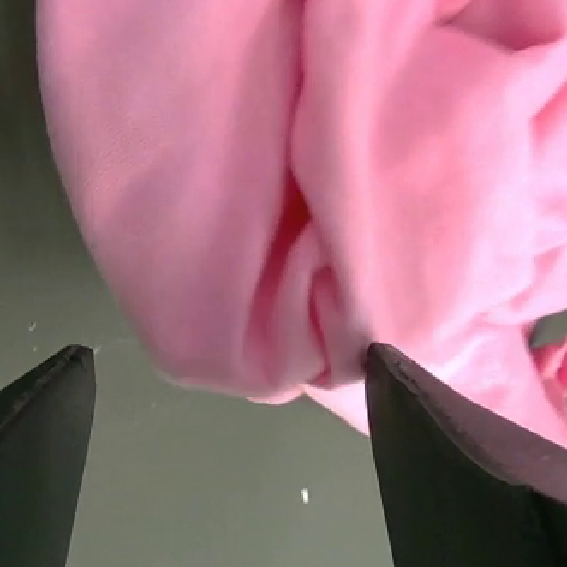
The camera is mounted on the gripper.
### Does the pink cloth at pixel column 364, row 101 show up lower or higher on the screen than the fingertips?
higher

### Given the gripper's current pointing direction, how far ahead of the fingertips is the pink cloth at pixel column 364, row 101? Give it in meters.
0.054 meters

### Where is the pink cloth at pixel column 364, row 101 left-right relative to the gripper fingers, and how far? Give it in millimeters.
right 32 millimeters

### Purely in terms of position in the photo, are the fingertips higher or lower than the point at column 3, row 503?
higher

